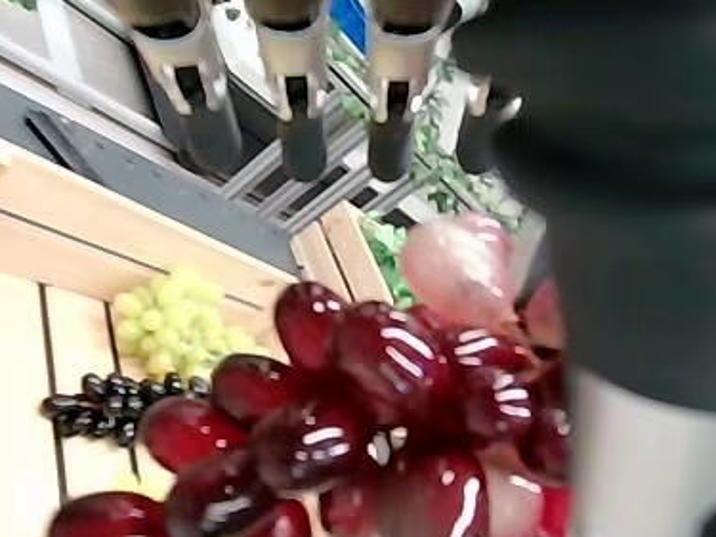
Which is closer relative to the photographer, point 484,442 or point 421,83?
point 484,442

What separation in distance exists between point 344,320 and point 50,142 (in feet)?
2.445

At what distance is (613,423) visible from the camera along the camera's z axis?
7.3cm

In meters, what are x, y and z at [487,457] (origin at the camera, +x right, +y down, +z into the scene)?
(0.024, 0.035, 0.105)

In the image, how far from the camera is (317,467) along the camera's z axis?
3.82 inches

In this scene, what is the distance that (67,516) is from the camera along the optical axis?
9.8cm

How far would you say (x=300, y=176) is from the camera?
0.650 ft

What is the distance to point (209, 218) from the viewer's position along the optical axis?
0.948 m

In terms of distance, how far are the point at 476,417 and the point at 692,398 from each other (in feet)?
0.143

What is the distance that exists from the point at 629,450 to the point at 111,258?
1.802ft

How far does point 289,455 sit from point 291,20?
91 mm

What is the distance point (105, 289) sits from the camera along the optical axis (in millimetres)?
584

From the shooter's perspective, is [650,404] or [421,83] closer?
[650,404]

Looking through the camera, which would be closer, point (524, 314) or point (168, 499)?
point (168, 499)

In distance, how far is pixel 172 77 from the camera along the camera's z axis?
0.497 ft

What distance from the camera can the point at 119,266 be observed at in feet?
1.865

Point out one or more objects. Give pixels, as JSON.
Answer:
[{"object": "hanging grapes", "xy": [327, 469]}]

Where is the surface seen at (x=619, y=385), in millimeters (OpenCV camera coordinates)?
(32, 14, 71)
